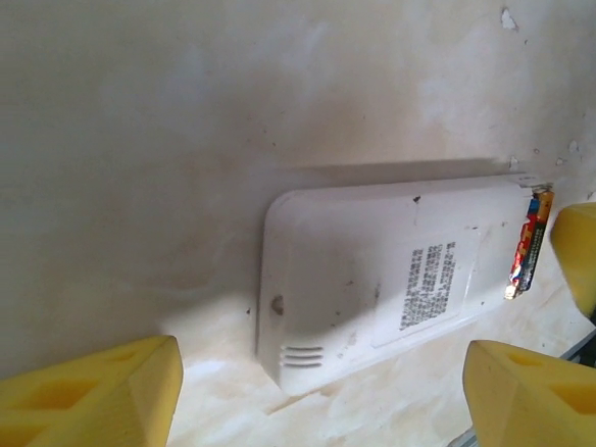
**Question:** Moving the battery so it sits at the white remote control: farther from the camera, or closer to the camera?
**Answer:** Closer

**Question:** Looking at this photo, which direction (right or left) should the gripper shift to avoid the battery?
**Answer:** Left

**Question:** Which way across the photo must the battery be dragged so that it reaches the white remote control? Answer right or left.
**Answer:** Left

